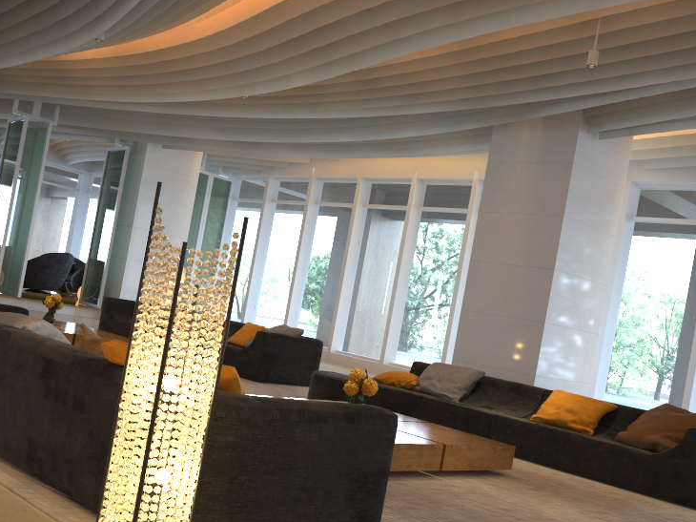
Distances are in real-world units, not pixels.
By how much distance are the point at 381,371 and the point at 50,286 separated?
28.6 ft

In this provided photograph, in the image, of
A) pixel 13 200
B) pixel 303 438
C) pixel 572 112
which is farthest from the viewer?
pixel 13 200

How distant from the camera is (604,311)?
11.8m

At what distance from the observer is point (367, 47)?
8.57 meters

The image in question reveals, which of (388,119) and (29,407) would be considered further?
(388,119)

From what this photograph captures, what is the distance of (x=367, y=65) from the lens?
8889 mm

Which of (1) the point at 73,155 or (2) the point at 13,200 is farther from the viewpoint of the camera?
(1) the point at 73,155

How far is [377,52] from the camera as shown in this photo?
8767mm

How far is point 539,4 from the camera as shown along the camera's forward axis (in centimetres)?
681

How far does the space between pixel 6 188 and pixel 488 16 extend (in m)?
11.2

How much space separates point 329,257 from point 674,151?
724cm

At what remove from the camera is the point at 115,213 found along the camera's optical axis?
54.8 ft

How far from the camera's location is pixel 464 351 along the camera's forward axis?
1036 cm

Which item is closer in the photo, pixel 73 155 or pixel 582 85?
pixel 582 85

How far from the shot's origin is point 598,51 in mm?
7539

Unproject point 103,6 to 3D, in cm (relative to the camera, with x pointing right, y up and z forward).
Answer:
(-253, 263, 912)

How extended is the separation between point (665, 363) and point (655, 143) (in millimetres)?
2947

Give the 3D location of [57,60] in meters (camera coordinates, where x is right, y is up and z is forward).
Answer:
(-4.39, 3.02, 13.28)

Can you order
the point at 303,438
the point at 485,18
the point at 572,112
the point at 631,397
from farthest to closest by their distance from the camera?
the point at 631,397, the point at 572,112, the point at 485,18, the point at 303,438

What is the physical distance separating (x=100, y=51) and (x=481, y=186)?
6.14 meters

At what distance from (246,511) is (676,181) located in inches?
391

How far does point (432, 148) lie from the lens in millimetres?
12533

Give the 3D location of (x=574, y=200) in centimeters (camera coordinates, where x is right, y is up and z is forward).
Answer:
(265, 70, 981)
